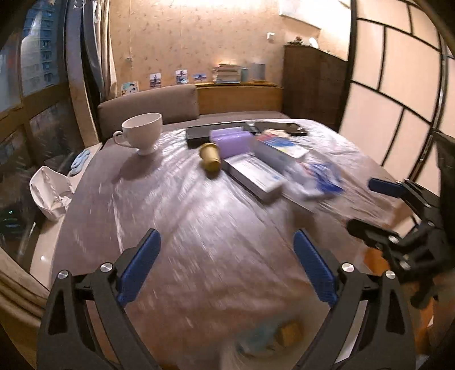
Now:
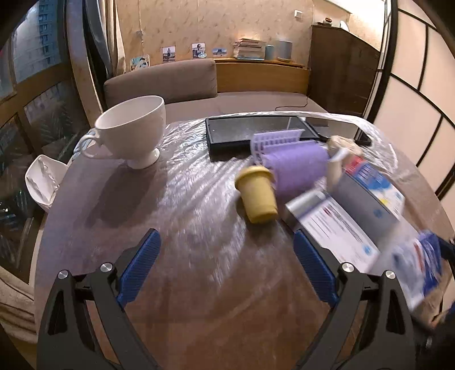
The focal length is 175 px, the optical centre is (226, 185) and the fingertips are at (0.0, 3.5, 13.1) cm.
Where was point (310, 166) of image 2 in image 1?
[241, 142]
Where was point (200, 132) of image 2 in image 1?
[182, 135]
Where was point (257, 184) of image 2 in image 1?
[208, 150]
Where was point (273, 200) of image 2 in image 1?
[217, 157]
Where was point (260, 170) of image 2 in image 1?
[210, 144]
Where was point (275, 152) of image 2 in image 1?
[220, 137]
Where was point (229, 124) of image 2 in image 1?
[200, 129]
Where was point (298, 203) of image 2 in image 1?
[231, 159]
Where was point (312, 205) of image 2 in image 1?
[240, 159]
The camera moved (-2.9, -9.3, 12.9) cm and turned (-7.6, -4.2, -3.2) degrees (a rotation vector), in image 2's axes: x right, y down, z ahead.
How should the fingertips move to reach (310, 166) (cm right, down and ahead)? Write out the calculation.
Same point in image 1: (241, 142)
Lens distortion: too large to triangulate
Depth by eye ≈ 14.9 cm
Right of the camera ≈ 7.9 cm
Down from the camera ≈ -1.8 cm
From the fingertips = (right, down, depth) − fingertips = (7.9, -1.8, 14.9) − (0.0, 3.5, 13.1) = (7.9, -5.3, 1.8) cm
Between the fingers? no
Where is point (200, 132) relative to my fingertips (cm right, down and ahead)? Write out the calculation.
Same point in image 1: (182, 135)
Lens distortion: too large to triangulate
Depth by eye ≈ 24.1 cm
Right of the camera ≈ -3.8 cm
Down from the camera ≈ -7.6 cm
From the fingertips = (right, down, depth) − fingertips = (-3.8, -7.6, 24.1) − (0.0, 3.5, 13.1) = (-3.8, -11.1, 11.0) cm
Between the fingers? no
